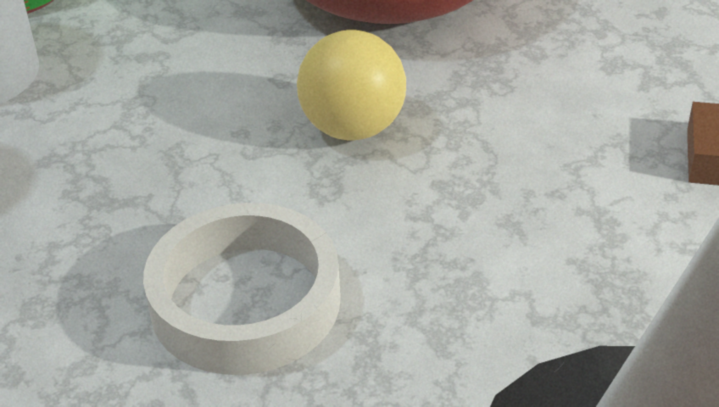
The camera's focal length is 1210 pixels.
[INFO] camera range gap point (599, 1) over point (183, 350) (mm): 231
[INFO] the ball located at (351, 85) depth (from camera) (mm): 656
[INFO] point (571, 341) depth (mm): 580
[INFO] distance camera to point (263, 211) (mm): 620
[INFO] point (152, 313) range from camera (mm): 578
